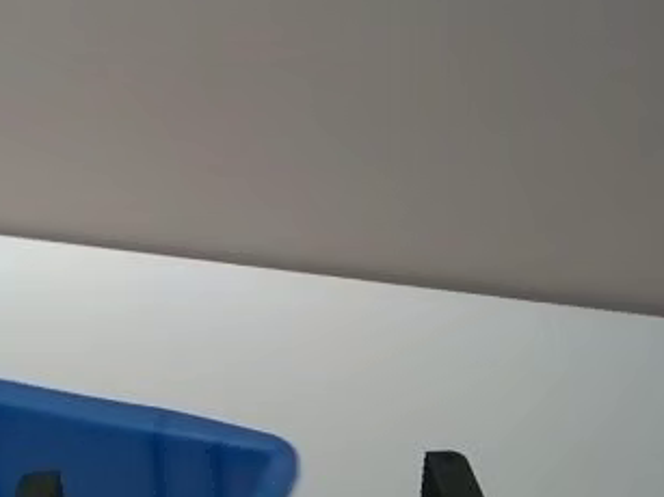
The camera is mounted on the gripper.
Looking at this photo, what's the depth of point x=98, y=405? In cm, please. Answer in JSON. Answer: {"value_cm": 30.4}
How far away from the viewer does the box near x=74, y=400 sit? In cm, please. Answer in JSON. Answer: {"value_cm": 30.6}
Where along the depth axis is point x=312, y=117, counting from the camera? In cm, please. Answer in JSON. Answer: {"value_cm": 52.8}
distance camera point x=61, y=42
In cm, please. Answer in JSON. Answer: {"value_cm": 53.8}
